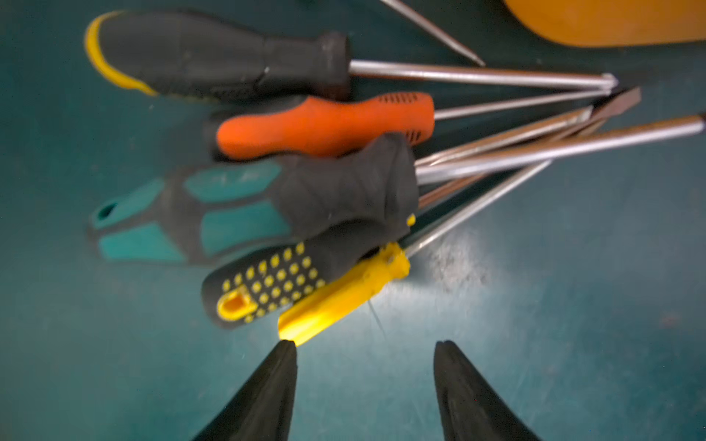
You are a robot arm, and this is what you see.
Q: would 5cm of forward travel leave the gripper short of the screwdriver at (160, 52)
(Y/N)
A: N
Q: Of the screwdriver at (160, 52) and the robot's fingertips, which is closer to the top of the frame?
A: the screwdriver at (160, 52)
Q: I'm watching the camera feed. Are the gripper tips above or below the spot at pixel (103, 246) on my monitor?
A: below
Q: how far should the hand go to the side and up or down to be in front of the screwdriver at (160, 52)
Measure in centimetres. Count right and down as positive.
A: -6.3, -9.6
